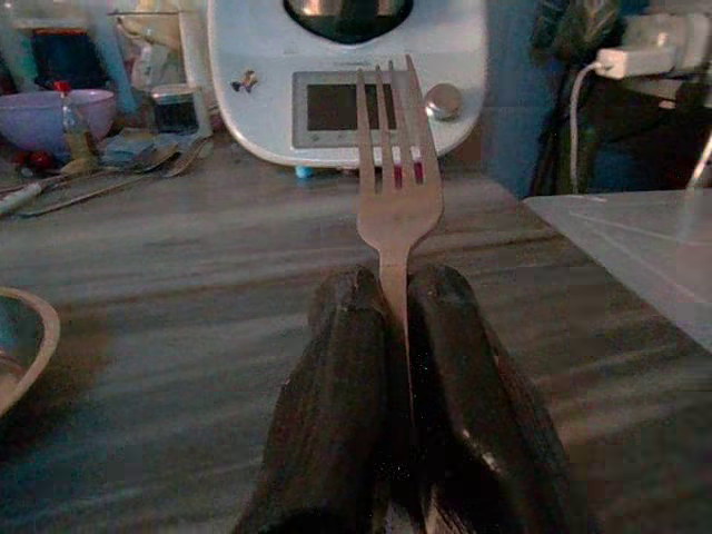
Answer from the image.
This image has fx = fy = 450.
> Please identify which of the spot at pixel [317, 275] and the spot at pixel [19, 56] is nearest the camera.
The spot at pixel [317, 275].
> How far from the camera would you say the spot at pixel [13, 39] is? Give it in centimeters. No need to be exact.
57 centimetres.
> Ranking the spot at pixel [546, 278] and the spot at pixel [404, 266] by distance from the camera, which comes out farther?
The spot at pixel [546, 278].
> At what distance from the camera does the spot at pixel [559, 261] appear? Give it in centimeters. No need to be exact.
30 centimetres.
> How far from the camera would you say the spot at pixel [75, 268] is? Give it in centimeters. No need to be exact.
28 centimetres.
